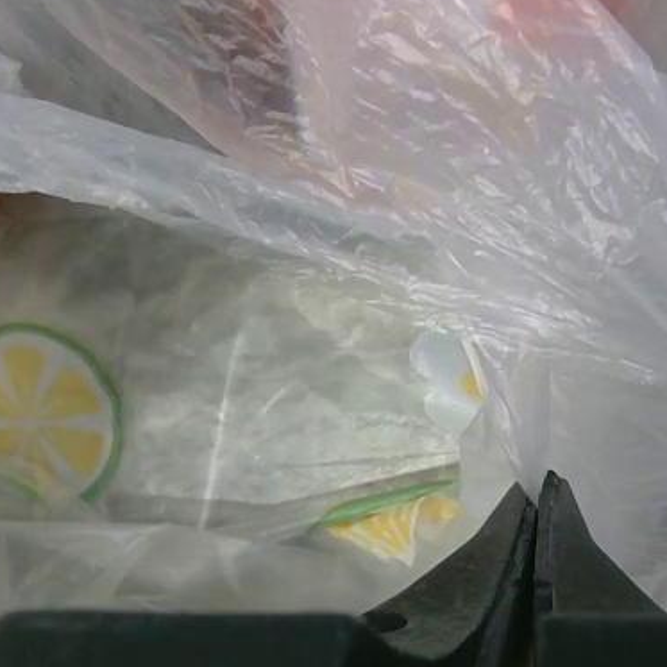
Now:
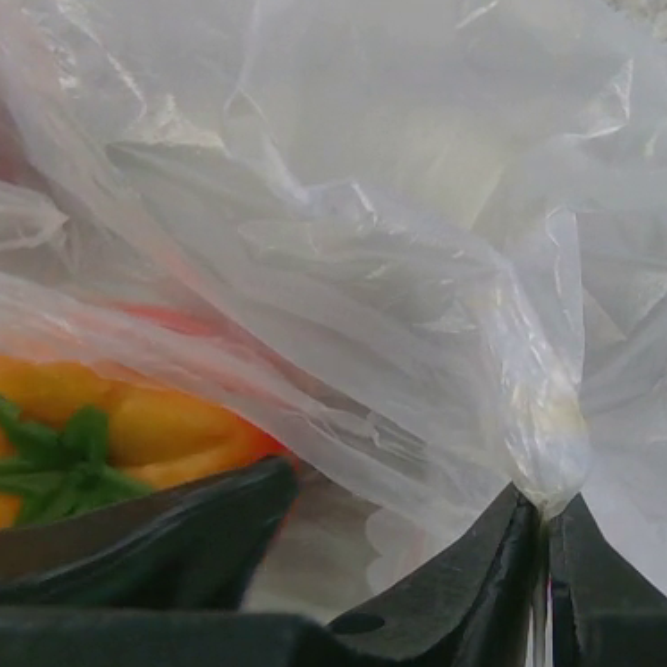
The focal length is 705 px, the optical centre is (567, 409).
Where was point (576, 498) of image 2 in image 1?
moved
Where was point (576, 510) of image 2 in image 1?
on the gripper
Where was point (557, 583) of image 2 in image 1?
on the gripper
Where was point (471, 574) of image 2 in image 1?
on the gripper
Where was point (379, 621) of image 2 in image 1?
on the gripper
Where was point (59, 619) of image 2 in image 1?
on the gripper
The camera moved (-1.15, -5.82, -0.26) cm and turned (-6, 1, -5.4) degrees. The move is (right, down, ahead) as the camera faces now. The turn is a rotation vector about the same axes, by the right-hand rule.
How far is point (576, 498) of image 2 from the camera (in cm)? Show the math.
Same point in image 1: it moved, so can't triangulate
Depth ≈ 13.2 cm
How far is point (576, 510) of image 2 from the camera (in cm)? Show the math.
Same point in image 1: it moves with the camera, so can't triangulate
Depth ≈ 12.3 cm
